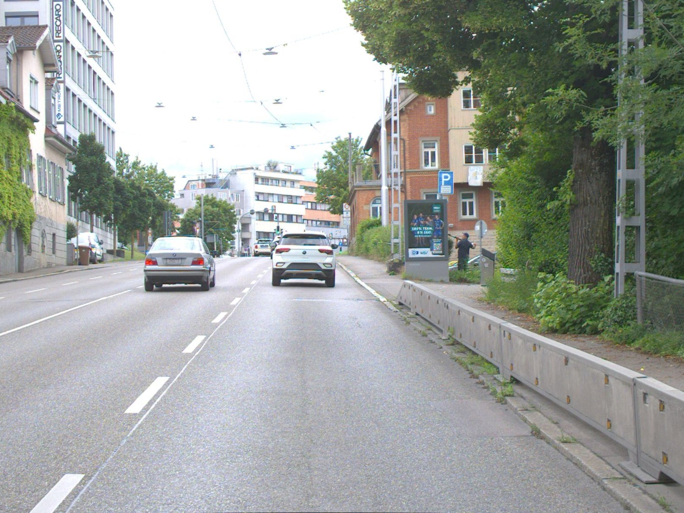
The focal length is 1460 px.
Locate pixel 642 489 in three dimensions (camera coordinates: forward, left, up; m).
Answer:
(8.51, -1.74, -1.34)

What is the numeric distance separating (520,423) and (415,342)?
860cm

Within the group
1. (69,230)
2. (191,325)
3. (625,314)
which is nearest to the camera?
(625,314)

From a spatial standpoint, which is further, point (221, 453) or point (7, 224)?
point (7, 224)

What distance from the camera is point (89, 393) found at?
13.6 meters

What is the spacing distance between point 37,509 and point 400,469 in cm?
251

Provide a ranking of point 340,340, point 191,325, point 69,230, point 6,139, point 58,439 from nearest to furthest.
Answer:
point 58,439, point 340,340, point 191,325, point 6,139, point 69,230

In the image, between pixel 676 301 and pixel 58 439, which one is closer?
pixel 58 439

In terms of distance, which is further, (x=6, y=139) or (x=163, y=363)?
(x=6, y=139)

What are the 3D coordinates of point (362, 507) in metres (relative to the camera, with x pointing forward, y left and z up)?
(8.13, -0.11, -1.38)

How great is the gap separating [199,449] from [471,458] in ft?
6.25

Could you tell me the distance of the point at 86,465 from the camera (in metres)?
9.46

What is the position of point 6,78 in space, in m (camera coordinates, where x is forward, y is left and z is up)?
(58.27, 13.41, 7.06)

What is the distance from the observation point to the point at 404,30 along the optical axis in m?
24.1

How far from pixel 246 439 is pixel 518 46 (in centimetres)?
1229

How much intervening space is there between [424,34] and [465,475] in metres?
15.5

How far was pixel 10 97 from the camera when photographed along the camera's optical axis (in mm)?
58264

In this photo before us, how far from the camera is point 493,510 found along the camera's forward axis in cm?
817

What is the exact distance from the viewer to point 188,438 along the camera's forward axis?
10.8 metres

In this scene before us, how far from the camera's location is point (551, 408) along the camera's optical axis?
12472 mm

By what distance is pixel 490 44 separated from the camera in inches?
920

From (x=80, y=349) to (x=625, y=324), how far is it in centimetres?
695

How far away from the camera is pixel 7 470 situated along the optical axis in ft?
30.3
